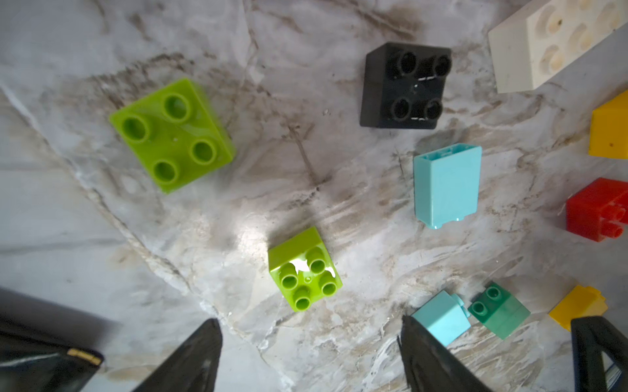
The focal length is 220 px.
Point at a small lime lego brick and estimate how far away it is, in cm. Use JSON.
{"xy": [168, 125], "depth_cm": 8.2}
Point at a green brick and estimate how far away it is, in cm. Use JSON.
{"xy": [498, 309], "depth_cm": 17.4}
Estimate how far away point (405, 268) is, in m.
0.159
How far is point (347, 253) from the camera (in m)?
0.144
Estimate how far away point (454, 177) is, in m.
0.123
